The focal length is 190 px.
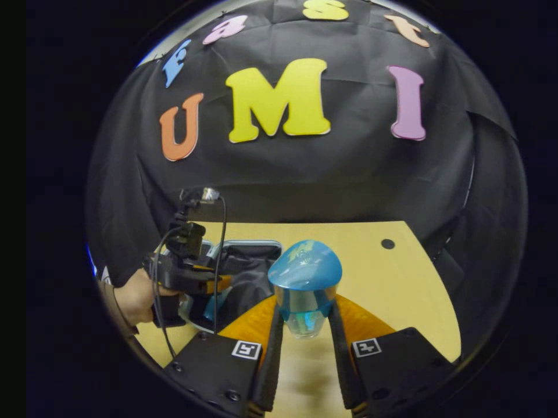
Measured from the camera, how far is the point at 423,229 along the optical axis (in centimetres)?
71.4

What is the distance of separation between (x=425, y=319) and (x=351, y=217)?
21.44 inches

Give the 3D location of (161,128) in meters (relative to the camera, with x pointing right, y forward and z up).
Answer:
(-0.610, 0.750, 0.474)

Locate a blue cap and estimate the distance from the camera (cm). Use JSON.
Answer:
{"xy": [305, 273], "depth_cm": 8.6}

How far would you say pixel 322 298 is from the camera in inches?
3.41

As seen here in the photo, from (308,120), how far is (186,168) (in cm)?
58.9

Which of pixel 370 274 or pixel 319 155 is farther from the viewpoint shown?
pixel 319 155

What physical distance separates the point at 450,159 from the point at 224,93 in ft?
3.231

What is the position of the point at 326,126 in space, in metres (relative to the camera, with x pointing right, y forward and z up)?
(0.156, 0.603, 0.336)

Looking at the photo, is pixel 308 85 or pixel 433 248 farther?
pixel 433 248

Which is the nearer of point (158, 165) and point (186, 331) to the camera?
point (186, 331)

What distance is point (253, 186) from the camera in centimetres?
76.6

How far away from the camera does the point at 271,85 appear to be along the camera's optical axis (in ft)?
1.859

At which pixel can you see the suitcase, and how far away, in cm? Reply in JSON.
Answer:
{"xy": [250, 255], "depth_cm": 57.7}

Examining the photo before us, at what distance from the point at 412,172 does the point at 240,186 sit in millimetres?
701

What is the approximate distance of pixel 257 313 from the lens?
10.1 centimetres

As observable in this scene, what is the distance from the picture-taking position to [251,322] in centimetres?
9.0

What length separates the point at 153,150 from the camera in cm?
81.6

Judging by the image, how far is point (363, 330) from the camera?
7.0cm
